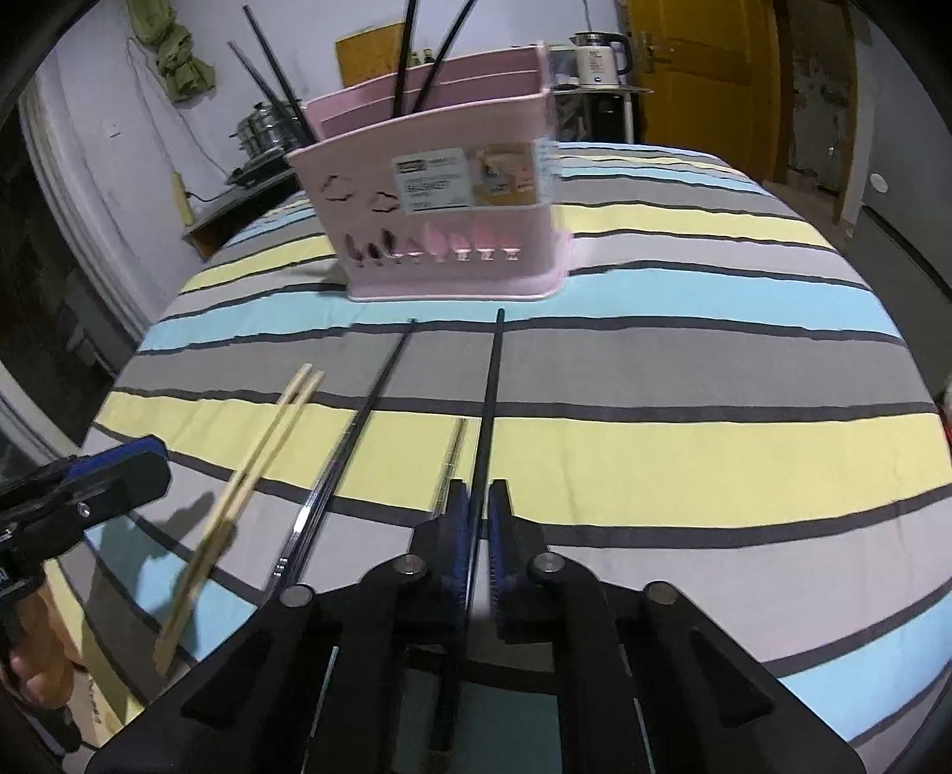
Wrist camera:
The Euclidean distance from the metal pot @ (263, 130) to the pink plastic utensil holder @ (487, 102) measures 1.409 metres.
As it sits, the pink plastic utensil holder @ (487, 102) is 0.121 metres tall.
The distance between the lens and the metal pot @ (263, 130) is 0.905 metres.
